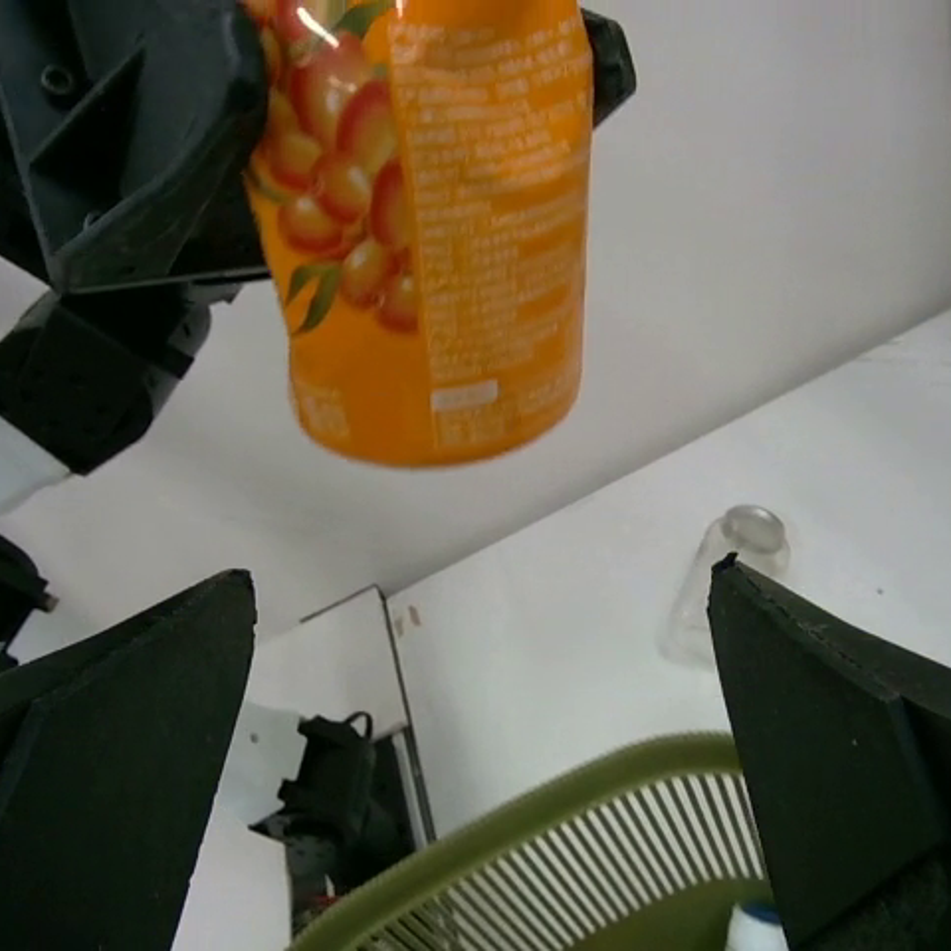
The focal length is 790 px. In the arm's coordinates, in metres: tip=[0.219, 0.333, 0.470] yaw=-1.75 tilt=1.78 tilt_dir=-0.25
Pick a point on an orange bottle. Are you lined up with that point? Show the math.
Orange bottle: at (419, 173)
Going straight down, the gripper lands: below the picture
Offset right in the picture ≈ 0.018 m
Offset up in the picture ≈ 0.013 m
Picture right, in the arm's axes = (cos(yaw), sin(yaw)) = (cos(-1.75), sin(-1.75)) = (-0.178, -0.984)
Picture up, in the arm's axes = (-sin(yaw), cos(yaw)) = (0.984, -0.178)
Move = offset right × picture right + offset up × picture up = 0.018 × (-0.178, -0.984) + 0.013 × (0.984, -0.178) = (0.010, -0.020) m
New position = tip + move = (0.219, 0.333) + (0.010, -0.020) = (0.229, 0.313) m
Length of the move = √(0.010² + (-0.020)²) = 0.022 m
Lined up (within 0.02 m)? 0.022 ≥ 0.02, so no
